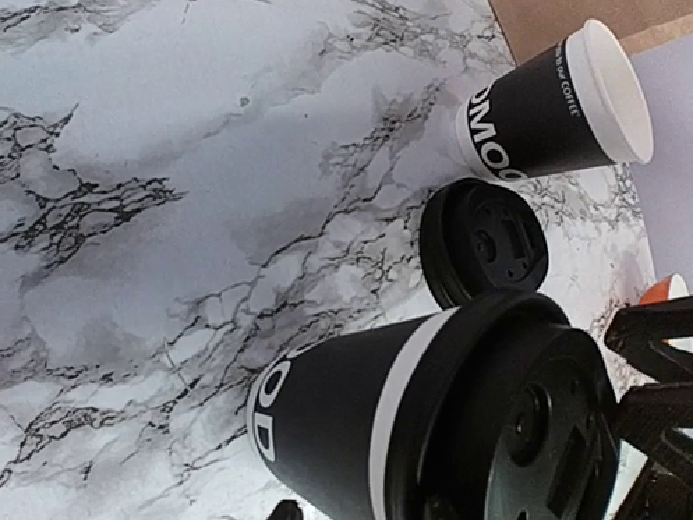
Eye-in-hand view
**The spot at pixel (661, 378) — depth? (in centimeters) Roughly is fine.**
approximately 13cm

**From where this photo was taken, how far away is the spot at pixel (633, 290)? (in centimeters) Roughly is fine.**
approximately 47cm

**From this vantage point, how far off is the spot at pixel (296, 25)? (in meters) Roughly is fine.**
approximately 0.23m

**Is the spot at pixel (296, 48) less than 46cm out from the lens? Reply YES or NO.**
YES

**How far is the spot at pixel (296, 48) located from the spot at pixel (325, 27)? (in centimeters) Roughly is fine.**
approximately 3cm

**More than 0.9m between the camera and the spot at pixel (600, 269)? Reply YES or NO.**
NO

